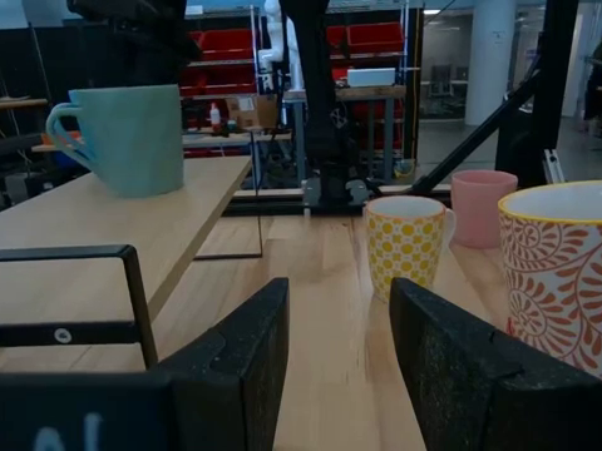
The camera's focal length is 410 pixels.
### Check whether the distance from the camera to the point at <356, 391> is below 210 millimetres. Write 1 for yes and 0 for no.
0

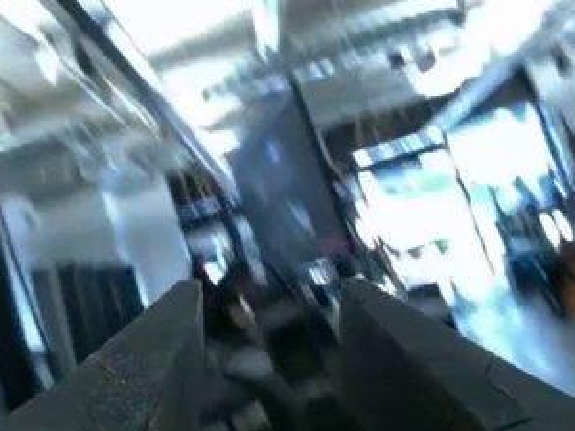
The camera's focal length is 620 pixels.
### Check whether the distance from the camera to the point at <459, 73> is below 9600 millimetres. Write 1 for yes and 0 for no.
1

